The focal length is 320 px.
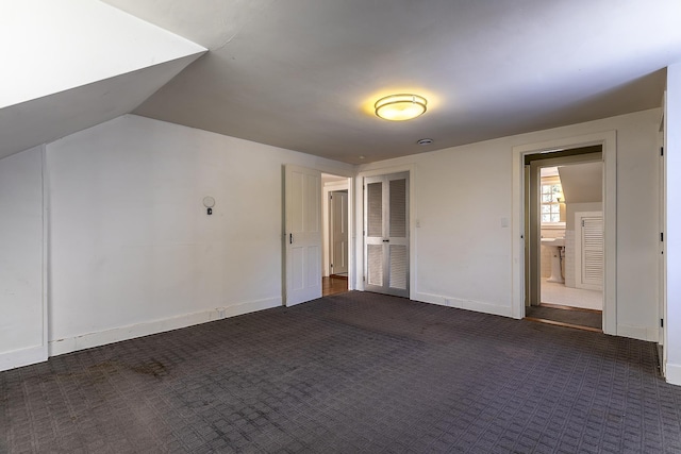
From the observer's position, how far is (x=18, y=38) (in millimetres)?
1471

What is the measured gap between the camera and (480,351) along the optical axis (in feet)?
9.93

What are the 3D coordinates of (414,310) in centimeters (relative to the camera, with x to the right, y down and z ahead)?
(105, 119, 451)

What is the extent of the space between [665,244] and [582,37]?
171cm

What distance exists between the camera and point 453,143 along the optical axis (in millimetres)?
4449

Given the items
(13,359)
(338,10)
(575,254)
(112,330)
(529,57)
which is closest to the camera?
(338,10)

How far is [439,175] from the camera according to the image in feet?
15.9

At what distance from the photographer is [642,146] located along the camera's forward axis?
327 centimetres

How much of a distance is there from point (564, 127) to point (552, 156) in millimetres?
1063

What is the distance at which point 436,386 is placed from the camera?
2361mm

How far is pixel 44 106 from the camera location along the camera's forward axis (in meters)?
1.79

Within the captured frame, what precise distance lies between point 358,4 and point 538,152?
3372 mm

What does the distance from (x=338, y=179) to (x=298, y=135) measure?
325 centimetres

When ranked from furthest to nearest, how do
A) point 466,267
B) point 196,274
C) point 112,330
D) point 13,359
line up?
point 466,267
point 196,274
point 112,330
point 13,359

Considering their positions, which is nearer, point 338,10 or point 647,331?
point 338,10

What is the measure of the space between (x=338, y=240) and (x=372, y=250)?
2177 millimetres

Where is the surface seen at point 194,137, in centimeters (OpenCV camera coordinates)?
(-175, -107, 380)

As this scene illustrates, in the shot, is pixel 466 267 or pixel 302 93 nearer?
pixel 302 93

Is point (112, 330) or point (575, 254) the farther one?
point (575, 254)

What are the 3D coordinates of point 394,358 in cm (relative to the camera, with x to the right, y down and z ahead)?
(48, 119, 286)

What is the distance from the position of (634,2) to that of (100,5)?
9.09 feet

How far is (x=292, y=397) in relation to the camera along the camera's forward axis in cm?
222

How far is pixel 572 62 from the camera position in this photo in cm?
224
